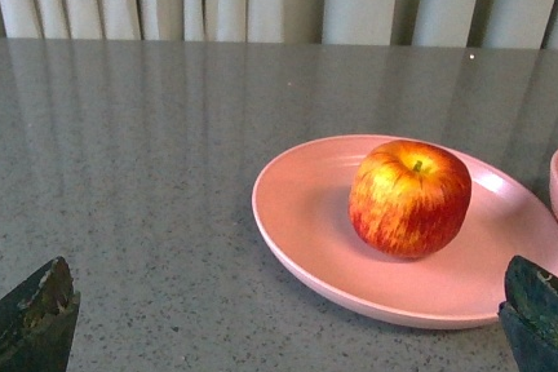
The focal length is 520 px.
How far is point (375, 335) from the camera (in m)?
0.277
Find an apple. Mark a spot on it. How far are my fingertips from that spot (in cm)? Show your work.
Where the fingertips would meet: at (278, 264), depth ~ 10.2 cm
Apple: at (410, 194), depth ~ 29.1 cm
Forward = object depth - fingertip depth = 29.1 - 10.2 = 18.9 cm
Right of the fingertips ~ 9.1 cm
Down from the fingertips ~ 0.0 cm
Total distance = sqrt(forward**2 + right**2 + down**2) = sqrt(18.9**2 + 9.1**2 + 0.0**2) = 21.0 cm
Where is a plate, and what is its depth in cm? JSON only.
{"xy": [450, 289], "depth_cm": 30.3}
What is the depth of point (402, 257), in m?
0.327
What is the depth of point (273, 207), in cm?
34.9
